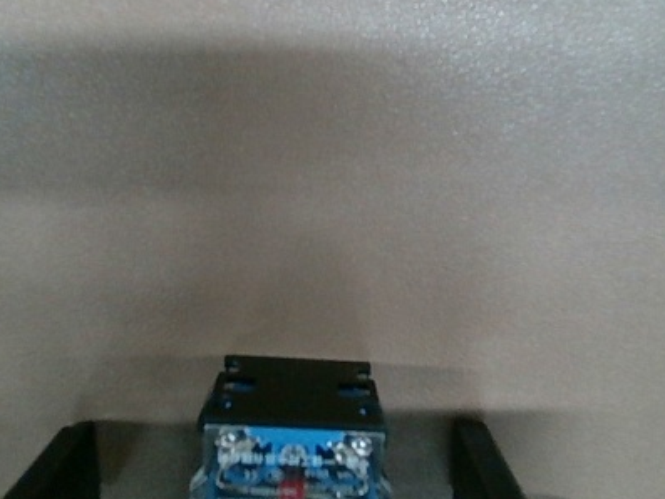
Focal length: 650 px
Could you check if the surface at [431, 64] is closer to the camera than 300mm?
(A) No
(B) Yes
B
Kindly provide the distance between the surface at [493, 397] and the surface at [511, 347]. Roughly is fine.
12mm
How far is the surface at [511, 347] from where the picture was taken?
(A) 66mm
(B) 143mm
B
distance camera the surface at [118, 158]
(A) 219mm
(B) 132mm
B
does the surface at [372, 468] sit closer to the lens than the surface at [493, 397] does
(A) Yes
(B) No
A
Range to the surface at [454, 372]?
(A) 317mm
(B) 145mm
B
More than 200mm between the camera and the surface at [508, 476]?
(A) Yes
(B) No
B
